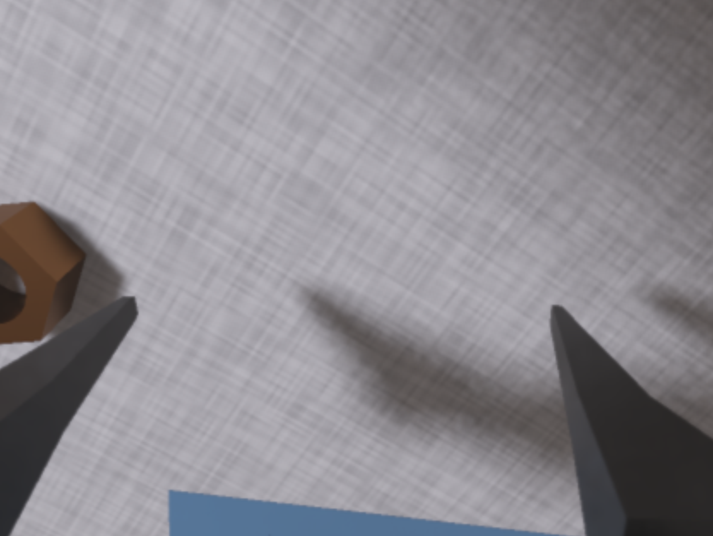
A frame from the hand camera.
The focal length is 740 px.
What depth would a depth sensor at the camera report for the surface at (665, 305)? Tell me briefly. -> About 232 millimeters from the camera.
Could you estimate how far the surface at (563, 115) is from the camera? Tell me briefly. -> Approximately 211 millimeters.
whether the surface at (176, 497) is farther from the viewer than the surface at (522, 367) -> yes
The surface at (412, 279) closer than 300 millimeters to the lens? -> yes
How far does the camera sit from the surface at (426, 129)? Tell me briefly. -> 217 millimeters from the camera.
